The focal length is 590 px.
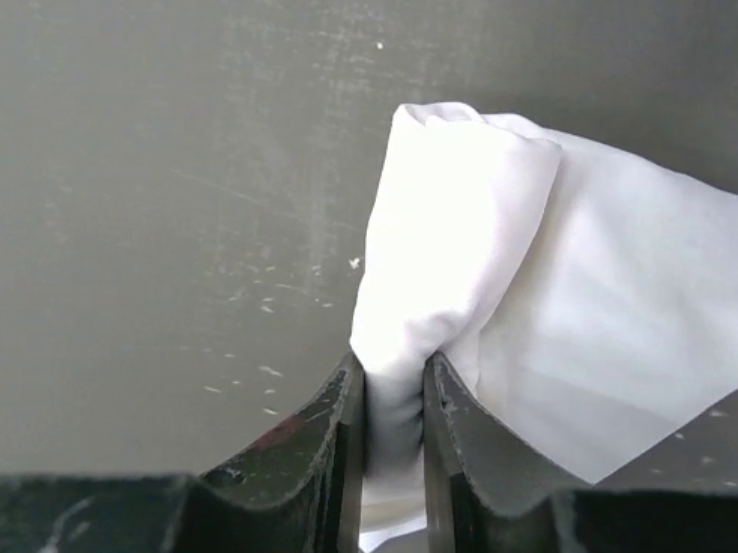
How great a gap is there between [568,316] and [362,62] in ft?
0.26

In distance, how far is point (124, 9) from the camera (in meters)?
0.16

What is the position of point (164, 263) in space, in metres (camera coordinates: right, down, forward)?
(-0.058, -0.004, 0.172)

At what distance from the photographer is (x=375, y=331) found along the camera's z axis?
0.13 metres

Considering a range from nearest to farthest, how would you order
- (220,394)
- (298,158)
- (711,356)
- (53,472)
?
(711,356)
(298,158)
(220,394)
(53,472)

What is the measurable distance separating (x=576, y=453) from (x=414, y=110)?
0.292 feet

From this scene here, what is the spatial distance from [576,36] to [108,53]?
0.396ft

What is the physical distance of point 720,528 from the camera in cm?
3.1

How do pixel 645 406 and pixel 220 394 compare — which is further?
pixel 220 394

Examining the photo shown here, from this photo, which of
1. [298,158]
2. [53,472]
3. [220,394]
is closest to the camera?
[298,158]

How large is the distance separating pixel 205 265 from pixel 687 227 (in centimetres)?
12.4

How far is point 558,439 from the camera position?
136 mm

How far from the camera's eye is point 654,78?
0.13m

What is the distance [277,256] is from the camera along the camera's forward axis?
16.4 centimetres

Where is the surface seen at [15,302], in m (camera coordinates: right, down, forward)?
(-0.107, 0.008, 0.186)

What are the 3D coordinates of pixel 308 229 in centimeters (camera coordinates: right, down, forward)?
(-1.6, -1.3, 16.0)

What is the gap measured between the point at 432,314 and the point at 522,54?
0.218 feet

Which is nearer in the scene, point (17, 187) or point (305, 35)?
point (305, 35)

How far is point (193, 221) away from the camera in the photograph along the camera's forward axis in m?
0.17

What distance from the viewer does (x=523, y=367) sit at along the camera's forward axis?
135 millimetres

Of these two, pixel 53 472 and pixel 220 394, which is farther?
pixel 53 472

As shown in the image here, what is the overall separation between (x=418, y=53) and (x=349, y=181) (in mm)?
36

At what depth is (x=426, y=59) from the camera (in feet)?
0.47
